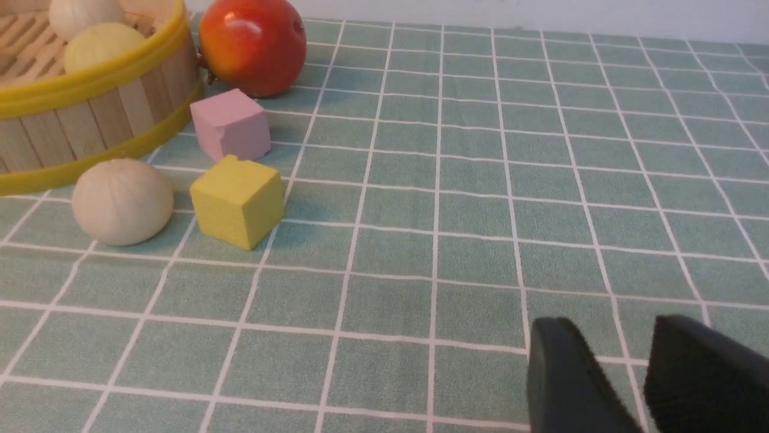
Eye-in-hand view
The picture puts the yellow block located at (236, 193) at a depth of 0.29 m.
The physical width of the yellow block located at (236, 193) comes out to 0.05 m.
